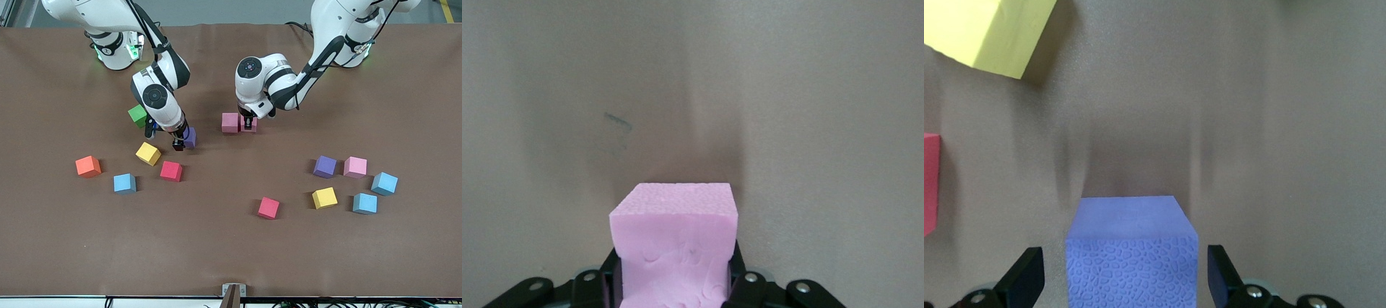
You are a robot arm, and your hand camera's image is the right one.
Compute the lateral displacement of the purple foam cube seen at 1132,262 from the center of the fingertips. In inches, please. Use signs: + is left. -0.2
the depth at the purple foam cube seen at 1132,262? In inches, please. 5.1
